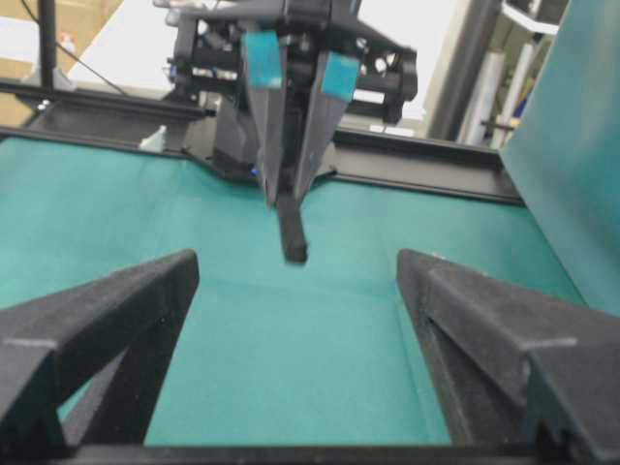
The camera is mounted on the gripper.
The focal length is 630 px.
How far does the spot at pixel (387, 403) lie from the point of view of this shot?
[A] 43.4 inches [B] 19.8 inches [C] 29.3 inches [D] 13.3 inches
B
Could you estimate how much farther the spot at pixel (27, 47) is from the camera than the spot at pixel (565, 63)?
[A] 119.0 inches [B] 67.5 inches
B
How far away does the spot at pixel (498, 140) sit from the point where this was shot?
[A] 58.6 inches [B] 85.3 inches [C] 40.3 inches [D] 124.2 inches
D
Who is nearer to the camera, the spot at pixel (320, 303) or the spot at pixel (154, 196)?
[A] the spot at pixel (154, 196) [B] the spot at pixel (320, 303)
B
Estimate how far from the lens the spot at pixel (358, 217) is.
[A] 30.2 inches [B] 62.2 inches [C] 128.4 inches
A
